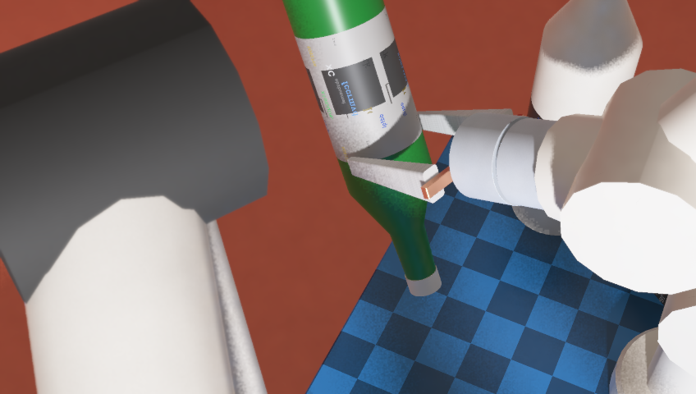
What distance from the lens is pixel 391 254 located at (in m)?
1.00

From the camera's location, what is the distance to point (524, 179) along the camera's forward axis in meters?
0.66

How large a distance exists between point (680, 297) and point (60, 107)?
555 millimetres

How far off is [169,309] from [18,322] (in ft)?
5.73

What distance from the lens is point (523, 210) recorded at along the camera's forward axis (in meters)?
1.01

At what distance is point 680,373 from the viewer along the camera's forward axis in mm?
798

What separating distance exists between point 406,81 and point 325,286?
4.027ft

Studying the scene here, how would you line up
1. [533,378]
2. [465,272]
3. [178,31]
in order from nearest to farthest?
[178,31] < [533,378] < [465,272]

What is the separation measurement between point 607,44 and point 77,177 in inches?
24.77

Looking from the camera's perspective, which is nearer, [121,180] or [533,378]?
[121,180]

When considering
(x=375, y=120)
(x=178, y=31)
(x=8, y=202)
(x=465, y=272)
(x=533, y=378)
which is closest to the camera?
(x=8, y=202)

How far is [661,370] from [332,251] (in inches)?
48.97

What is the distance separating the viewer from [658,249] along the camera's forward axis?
58.3 cm

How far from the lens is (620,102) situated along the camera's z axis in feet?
2.04

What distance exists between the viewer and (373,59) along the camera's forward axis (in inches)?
29.40

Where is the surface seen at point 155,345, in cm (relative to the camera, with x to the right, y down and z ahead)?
(-5.9, 4.5, 29.2)

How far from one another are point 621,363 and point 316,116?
1493mm

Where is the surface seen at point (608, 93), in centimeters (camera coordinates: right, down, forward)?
(23.3, -9.2, 85.8)

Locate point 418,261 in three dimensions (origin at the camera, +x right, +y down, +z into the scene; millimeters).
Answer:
(62, 57, 848)

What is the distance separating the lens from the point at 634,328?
938 millimetres

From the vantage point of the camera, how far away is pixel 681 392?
81.1cm

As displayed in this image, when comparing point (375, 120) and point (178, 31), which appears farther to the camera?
point (375, 120)

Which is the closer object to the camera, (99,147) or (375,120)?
(99,147)
